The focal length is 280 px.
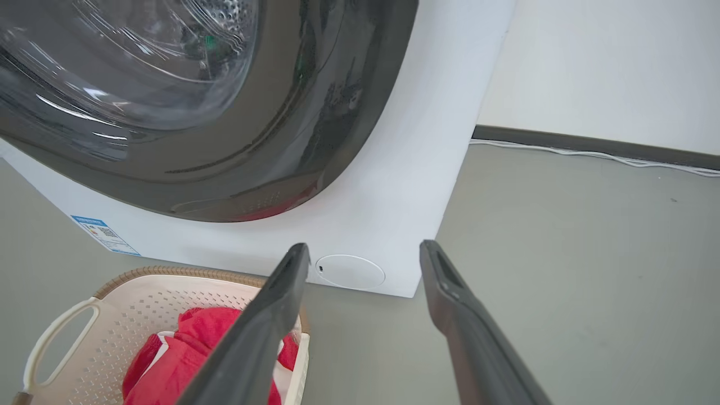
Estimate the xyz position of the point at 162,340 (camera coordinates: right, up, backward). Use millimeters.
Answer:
(-265, -186, -364)

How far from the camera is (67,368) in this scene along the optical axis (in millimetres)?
289

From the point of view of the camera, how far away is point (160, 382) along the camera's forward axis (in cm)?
31.2

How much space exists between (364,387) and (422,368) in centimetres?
9.0

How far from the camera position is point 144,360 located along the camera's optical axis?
37.0cm

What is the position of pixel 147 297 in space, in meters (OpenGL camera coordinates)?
(-0.298, -0.133, -0.380)

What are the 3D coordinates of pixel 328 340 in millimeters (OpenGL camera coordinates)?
(-48, -212, -425)

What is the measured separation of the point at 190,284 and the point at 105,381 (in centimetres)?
15.1

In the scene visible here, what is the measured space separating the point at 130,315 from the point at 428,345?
0.433 meters

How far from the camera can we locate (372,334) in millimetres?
434

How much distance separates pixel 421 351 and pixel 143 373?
393mm

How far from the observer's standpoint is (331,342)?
0.423 meters

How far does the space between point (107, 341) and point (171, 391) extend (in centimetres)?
12.1

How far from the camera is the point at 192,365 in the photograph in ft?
1.049

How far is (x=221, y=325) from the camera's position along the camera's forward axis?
1.198ft

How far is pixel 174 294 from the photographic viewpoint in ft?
1.289

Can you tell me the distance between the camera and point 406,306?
0.463 meters

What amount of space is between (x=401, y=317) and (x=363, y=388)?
118 millimetres
